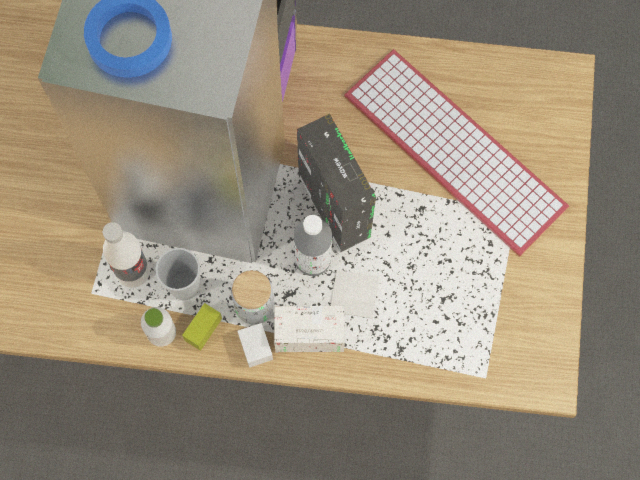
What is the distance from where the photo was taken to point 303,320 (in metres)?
2.09

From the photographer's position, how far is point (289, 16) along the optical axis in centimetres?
211.1

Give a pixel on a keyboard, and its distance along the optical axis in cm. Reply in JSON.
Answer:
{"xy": [457, 152], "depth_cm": 224.3}

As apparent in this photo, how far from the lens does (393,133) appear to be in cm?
225.7

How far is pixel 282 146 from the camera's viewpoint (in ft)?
7.33

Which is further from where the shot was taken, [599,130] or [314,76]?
[599,130]

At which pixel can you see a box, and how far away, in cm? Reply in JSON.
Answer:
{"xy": [335, 182], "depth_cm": 200.6}

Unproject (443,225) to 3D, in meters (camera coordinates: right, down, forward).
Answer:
(0.220, -0.026, 2.220)

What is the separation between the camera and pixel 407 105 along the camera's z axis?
2.27 metres

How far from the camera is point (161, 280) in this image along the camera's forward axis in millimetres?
2092

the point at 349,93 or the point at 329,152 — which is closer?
the point at 329,152

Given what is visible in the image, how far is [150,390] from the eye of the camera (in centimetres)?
294.6

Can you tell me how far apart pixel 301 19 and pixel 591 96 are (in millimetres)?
1129

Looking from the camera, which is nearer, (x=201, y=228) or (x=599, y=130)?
(x=201, y=228)

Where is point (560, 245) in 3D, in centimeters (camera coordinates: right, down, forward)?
(42.6, 1.0, 221.0)

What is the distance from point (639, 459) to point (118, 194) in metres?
1.52

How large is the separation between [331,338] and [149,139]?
544 mm

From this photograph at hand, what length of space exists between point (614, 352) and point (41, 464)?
4.504 ft

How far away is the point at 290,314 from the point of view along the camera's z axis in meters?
2.10
